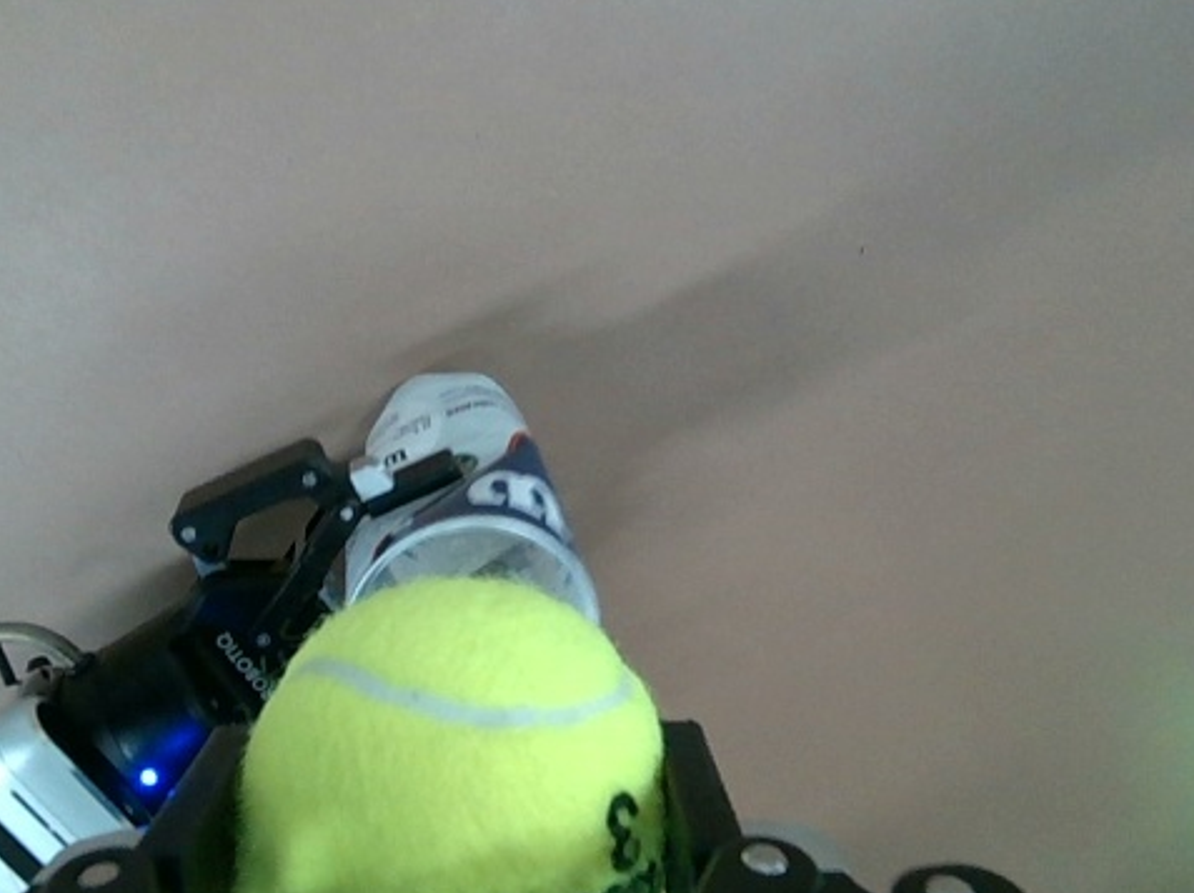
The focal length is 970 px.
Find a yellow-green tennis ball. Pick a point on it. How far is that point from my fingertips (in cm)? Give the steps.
Where the fingertips would meet: at (457, 761), depth ≈ 16.4 cm
Yellow-green tennis ball: at (456, 816), depth ≈ 12.2 cm
Forward = object depth − fingertip depth = 12.2 − 16.4 = -4.2 cm
Right of the fingertips ≈ 0.3 cm
Down from the fingertips ≈ -0.8 cm
Total distance = √(forward² + right² + down²) = √((-4.2)² + 0.3² + (-0.8)²) = 4.3 cm
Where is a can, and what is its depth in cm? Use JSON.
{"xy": [496, 524], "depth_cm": 30.9}
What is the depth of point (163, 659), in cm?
39.1
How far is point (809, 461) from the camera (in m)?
0.501
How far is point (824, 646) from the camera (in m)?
0.540
